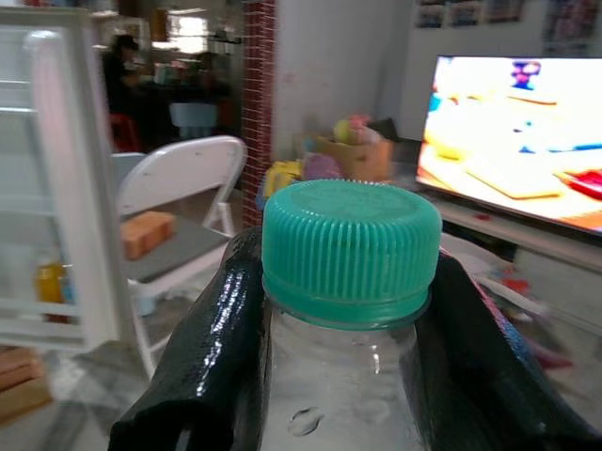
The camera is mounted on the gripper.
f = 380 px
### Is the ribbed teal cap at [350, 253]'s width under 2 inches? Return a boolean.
true

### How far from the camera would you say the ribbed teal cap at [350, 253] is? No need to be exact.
0.06 meters

